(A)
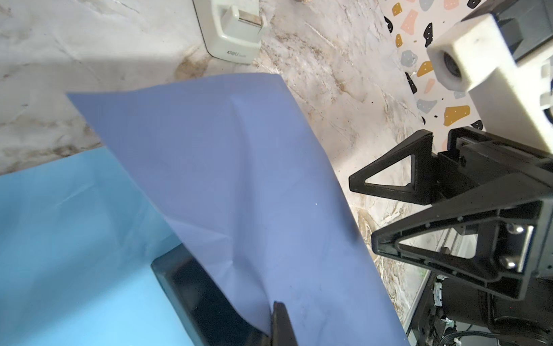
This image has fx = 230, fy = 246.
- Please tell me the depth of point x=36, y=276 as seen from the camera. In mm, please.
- approximately 121 millimeters
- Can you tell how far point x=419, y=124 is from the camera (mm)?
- approximately 520 millimeters
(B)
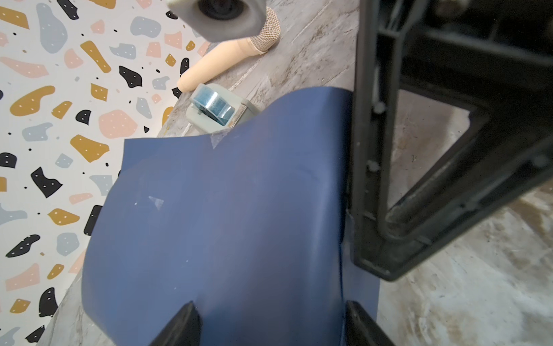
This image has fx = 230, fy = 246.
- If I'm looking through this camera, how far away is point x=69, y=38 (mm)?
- approximately 394 millimeters
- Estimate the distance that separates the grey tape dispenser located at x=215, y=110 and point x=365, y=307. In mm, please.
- approximately 219 millimeters
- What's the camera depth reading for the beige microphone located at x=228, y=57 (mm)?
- approximately 363 millimeters
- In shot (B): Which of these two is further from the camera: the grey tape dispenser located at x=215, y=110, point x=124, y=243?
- the grey tape dispenser located at x=215, y=110
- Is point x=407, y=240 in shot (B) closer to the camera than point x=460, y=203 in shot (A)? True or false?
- true
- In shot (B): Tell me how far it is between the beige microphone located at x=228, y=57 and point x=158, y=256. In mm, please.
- approximately 314 millimeters
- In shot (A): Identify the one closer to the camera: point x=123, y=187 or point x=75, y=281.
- point x=75, y=281
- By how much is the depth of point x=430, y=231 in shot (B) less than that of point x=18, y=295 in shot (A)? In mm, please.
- 52 millimeters
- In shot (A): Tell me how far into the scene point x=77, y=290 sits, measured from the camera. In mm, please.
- approximately 130 millimeters
